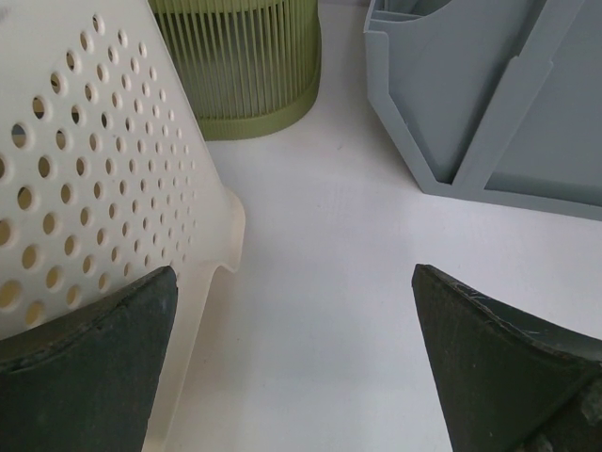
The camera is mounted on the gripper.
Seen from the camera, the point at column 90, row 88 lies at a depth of 12 centimeters.
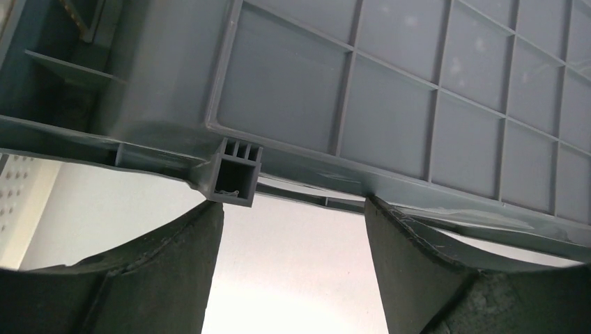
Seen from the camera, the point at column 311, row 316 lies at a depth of 29 centimeters.
